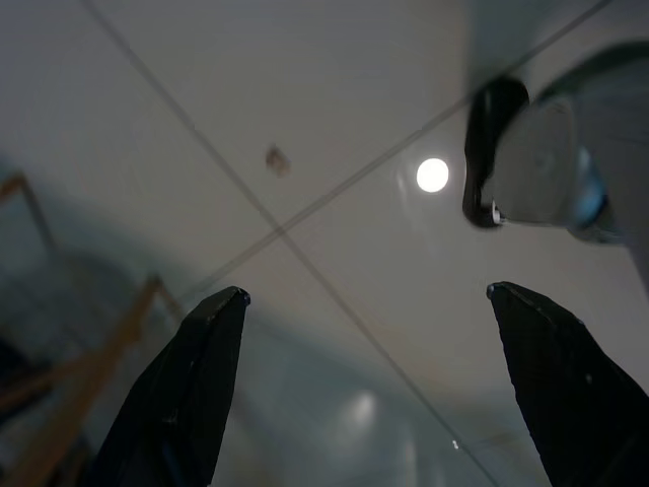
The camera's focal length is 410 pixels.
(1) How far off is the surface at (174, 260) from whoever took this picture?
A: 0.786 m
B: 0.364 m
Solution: A
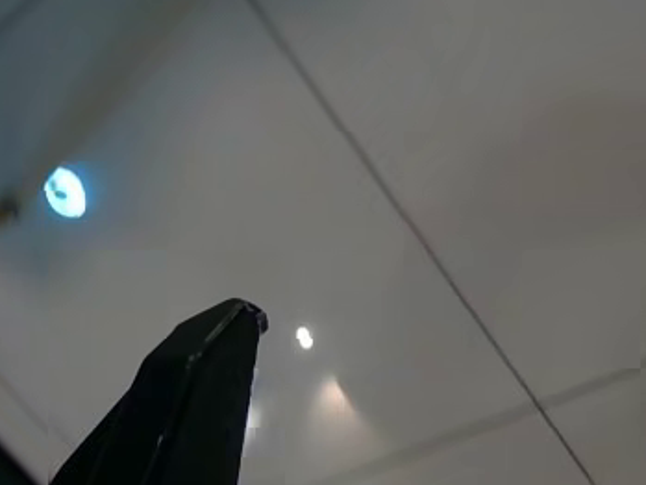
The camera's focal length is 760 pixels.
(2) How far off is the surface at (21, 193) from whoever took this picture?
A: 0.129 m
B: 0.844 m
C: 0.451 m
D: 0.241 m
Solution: B
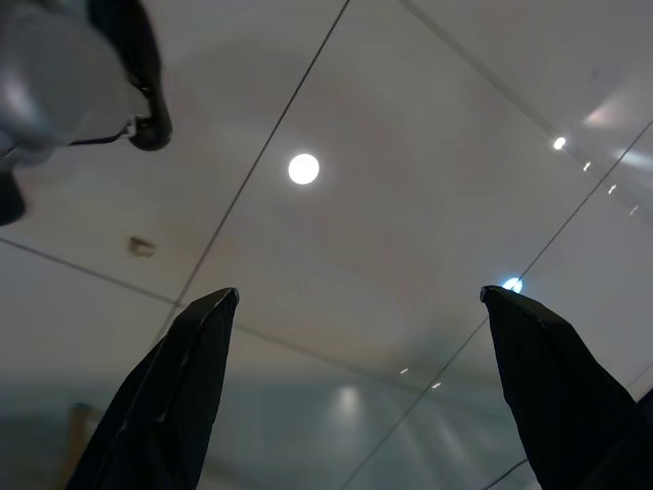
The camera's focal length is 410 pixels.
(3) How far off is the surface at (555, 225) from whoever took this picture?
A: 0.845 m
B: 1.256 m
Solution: A
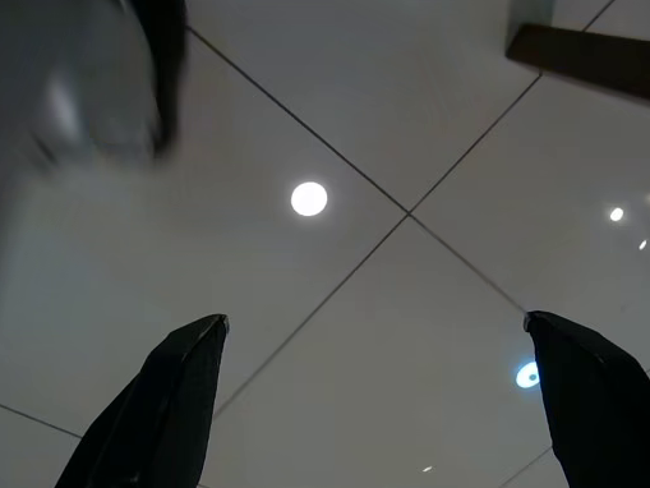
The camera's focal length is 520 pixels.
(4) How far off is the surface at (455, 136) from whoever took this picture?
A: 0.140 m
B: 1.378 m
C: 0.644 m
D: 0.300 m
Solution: C
